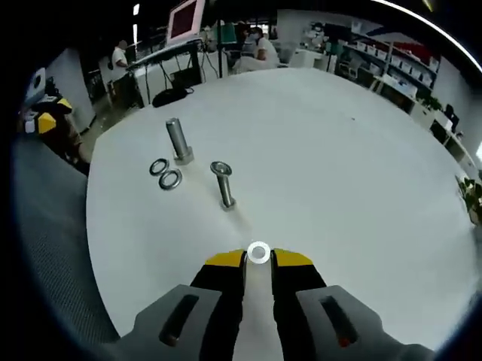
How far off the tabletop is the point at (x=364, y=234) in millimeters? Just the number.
0
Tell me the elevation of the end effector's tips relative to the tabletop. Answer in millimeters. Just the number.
26
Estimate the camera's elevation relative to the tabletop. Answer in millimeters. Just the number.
159
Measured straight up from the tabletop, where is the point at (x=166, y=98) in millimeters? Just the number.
18
